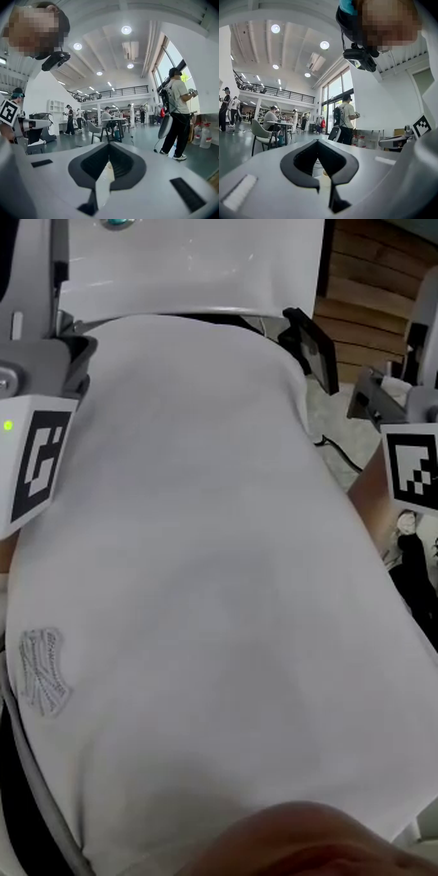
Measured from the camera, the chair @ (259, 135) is 64 cm away.
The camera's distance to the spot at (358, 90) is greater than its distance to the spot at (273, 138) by 199 cm.
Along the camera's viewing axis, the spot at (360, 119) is 262 cm out.
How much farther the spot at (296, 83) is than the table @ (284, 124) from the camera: 466 cm.
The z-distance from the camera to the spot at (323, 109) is 594 cm.
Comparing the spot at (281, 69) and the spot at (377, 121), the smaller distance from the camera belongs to the spot at (377, 121).
